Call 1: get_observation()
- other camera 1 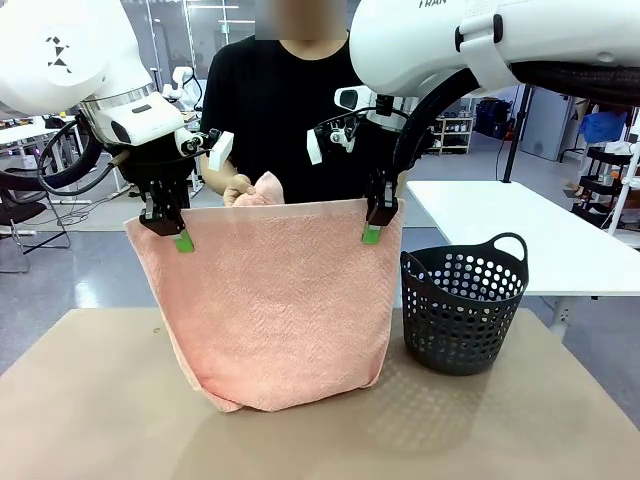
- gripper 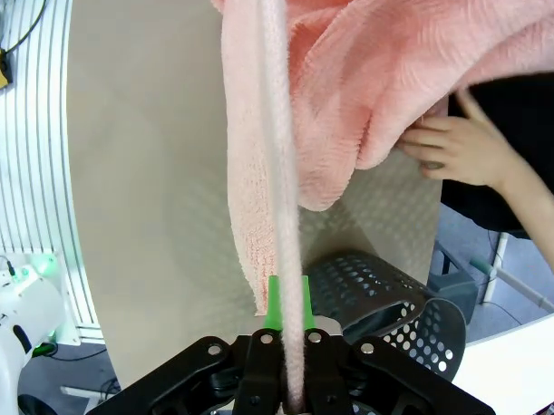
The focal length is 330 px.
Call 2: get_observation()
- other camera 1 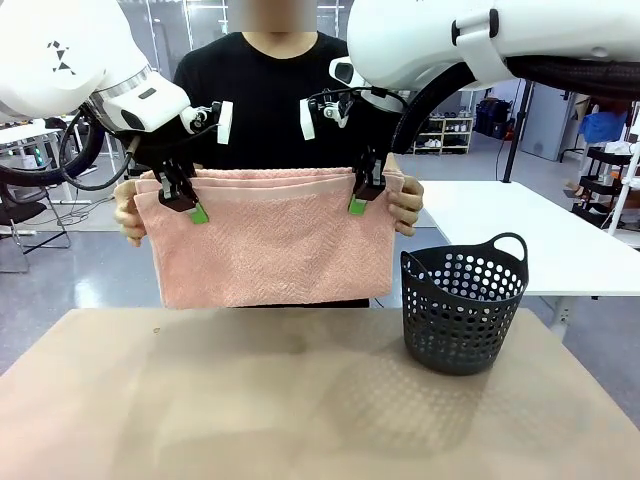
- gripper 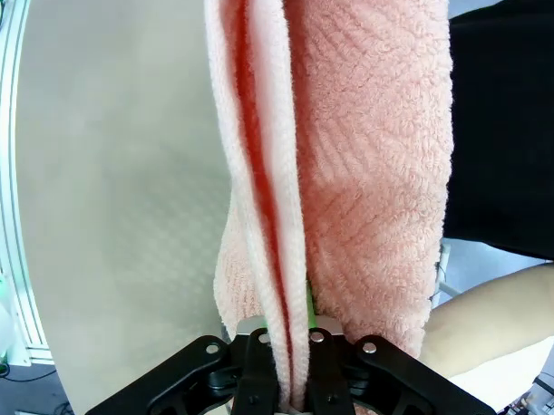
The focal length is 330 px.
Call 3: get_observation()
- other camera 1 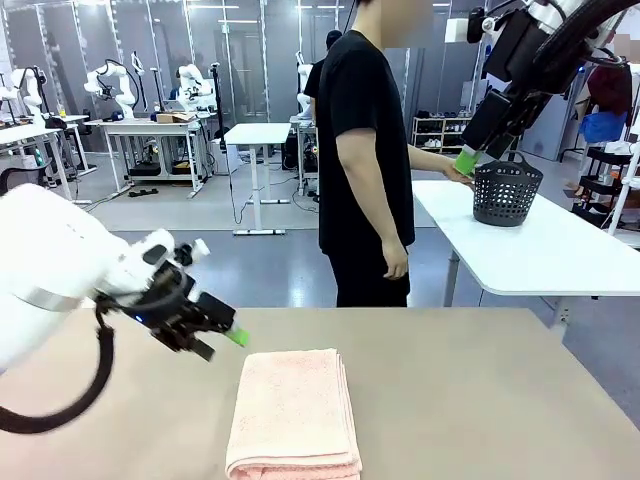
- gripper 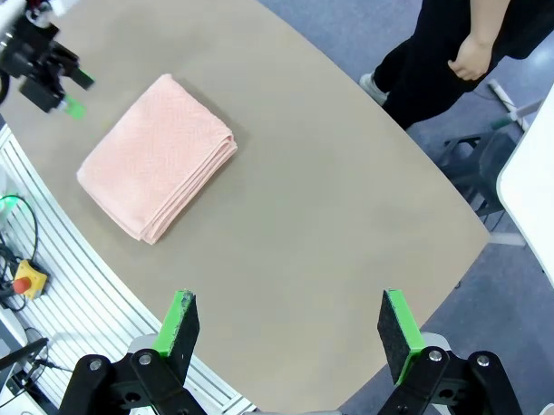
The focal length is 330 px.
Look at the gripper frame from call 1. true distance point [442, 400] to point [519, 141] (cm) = 44
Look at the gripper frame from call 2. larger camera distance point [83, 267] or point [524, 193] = point [83, 267]
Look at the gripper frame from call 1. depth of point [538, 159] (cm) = 34
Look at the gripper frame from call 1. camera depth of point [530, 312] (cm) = 177
